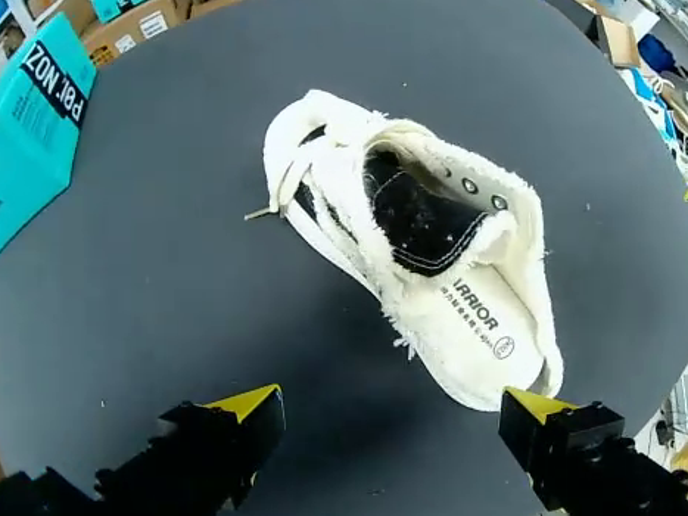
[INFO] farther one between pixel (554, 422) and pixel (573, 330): pixel (573, 330)
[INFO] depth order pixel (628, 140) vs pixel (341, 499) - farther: pixel (628, 140)
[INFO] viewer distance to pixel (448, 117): 25 cm
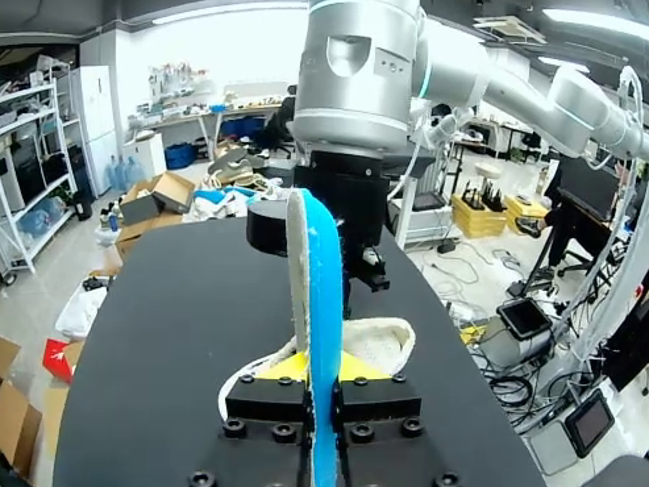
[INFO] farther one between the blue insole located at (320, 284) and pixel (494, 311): pixel (494, 311)
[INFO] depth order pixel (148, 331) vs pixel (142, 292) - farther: pixel (142, 292)
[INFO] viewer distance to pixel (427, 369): 37 cm
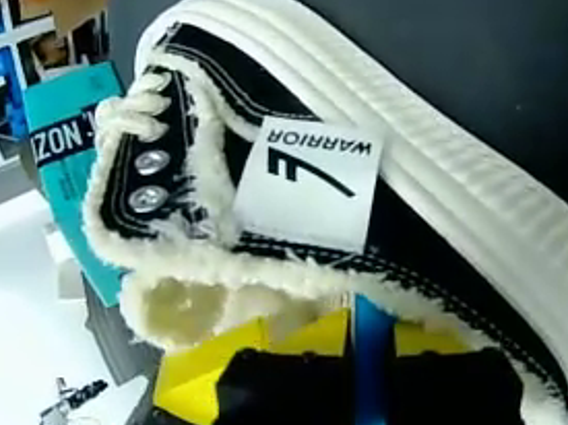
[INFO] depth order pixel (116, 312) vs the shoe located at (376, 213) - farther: pixel (116, 312)
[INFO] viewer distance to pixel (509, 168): 11 cm
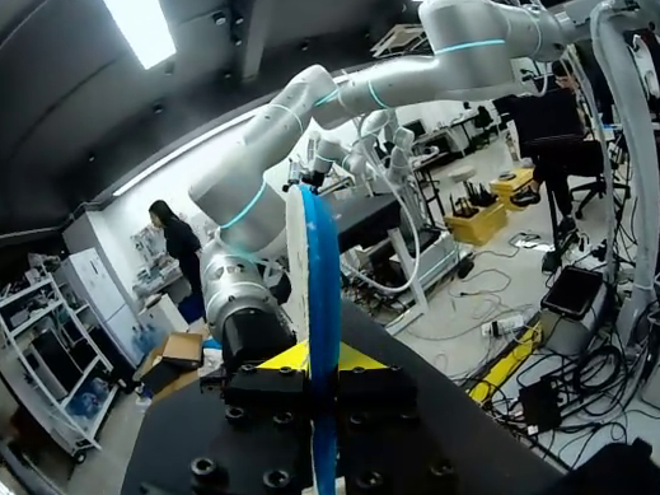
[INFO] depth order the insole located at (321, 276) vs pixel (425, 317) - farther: pixel (425, 317)
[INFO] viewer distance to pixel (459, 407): 26 cm
